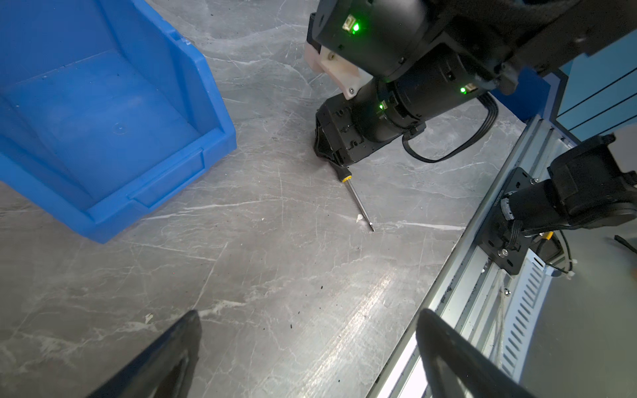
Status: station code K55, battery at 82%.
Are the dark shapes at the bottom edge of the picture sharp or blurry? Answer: The dark shapes at the bottom edge are blurry.
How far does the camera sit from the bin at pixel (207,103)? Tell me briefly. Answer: 8.5 inches or so.
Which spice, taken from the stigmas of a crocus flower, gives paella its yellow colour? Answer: Saffron
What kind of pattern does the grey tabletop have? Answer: It has a marble-like pattern with pale veins.
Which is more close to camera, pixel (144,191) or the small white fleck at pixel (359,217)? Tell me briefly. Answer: Pixel (144,191).
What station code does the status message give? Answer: K55
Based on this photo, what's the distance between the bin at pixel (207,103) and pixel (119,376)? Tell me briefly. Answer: About 8.2 inches.
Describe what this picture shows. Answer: A black robot arm with green lights is over a grey marbled surface with a small screwdriver-like tool and a blue plastic bin on it.
